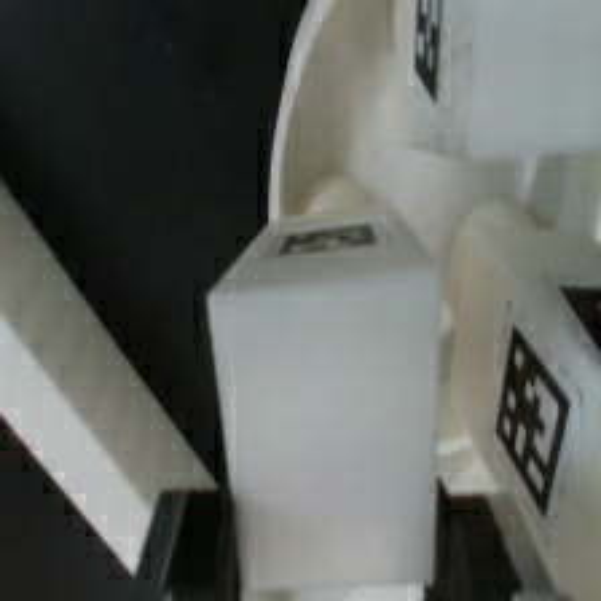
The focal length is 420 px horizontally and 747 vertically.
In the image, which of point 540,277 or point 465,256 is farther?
point 465,256

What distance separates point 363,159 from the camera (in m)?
0.148

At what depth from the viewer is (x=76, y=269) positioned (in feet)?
0.545

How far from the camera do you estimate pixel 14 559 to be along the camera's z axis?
204 mm

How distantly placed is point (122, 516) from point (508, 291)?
140 mm

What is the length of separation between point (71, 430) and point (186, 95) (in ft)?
0.262

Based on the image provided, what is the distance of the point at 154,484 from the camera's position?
0.172m

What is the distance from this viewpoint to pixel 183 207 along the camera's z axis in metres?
0.160

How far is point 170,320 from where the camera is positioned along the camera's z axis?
172 millimetres

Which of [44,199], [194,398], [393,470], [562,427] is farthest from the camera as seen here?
[194,398]

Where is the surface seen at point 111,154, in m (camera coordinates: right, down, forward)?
(-0.070, -0.029, 0.155)

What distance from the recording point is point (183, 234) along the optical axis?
16.3 centimetres

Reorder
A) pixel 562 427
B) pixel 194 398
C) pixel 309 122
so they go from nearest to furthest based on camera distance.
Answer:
pixel 562 427 → pixel 309 122 → pixel 194 398

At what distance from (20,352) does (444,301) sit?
15.1cm

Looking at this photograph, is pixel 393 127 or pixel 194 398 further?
pixel 194 398

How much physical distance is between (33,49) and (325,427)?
0.441 ft

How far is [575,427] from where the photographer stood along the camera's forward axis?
0.308 feet

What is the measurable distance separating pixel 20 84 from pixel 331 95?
0.109 metres

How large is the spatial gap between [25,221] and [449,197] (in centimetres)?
15.6

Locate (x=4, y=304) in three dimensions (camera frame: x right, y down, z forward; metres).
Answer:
(-0.103, 0.002, 0.145)

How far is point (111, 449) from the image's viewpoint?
162 millimetres

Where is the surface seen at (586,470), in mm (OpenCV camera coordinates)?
(61, 21, 92)

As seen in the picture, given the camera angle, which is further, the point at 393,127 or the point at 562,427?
the point at 393,127
